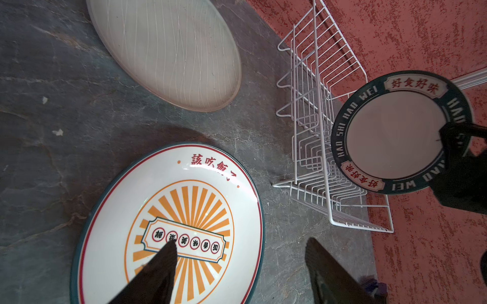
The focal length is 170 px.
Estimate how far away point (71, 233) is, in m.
0.148
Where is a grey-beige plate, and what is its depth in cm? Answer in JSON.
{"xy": [169, 53], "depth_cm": 23.2}
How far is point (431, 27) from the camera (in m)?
0.446
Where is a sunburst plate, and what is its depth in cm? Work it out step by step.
Pixel: (171, 224)
Edge pixels: (86, 223), (263, 223)
Size in the image = 263 - 86 = 177 px
Physical size ~ 19.7 cm
Distance = focal length * physical size / size in the image = 170 * 19.7 / 177 = 18.9 cm
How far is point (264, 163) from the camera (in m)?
0.329
